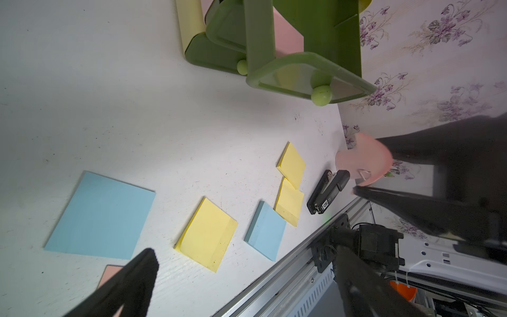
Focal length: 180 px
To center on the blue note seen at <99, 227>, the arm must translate left.
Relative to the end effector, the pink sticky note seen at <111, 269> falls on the left.
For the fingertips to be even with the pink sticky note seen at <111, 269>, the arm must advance 0.063 m.
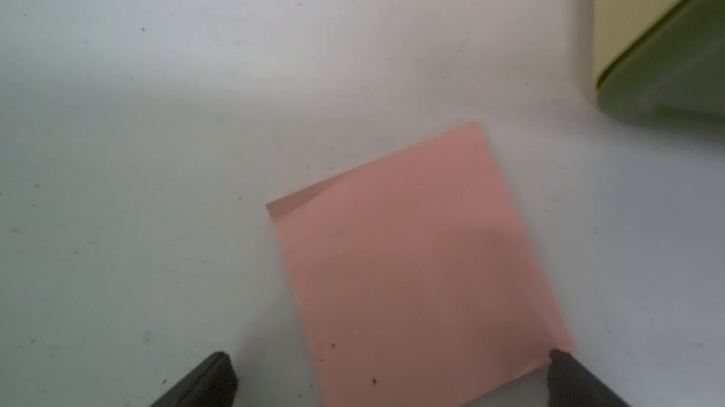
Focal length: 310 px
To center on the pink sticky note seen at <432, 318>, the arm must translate right.
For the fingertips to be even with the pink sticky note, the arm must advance 0.009 m.
